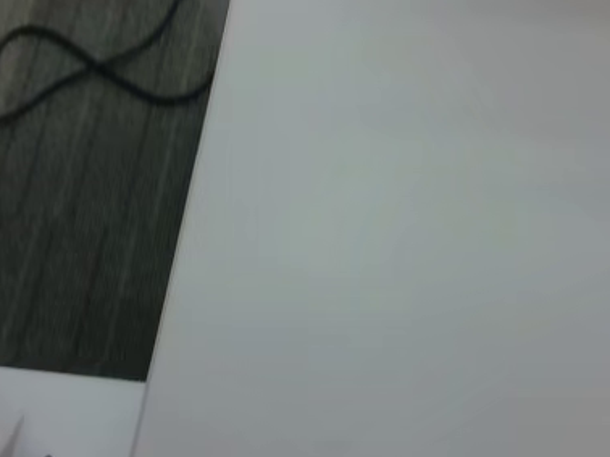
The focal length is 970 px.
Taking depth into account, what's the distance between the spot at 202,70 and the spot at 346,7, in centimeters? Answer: 89.9 centimeters.
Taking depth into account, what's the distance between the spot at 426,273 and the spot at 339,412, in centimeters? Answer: 4.0 centimeters.
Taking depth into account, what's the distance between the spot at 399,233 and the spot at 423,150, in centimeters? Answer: 2.4 centimeters.
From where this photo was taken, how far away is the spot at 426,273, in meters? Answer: 0.236 meters.
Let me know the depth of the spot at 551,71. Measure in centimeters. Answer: 25.6 centimeters.
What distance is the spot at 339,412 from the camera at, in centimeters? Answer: 22.4 centimeters.
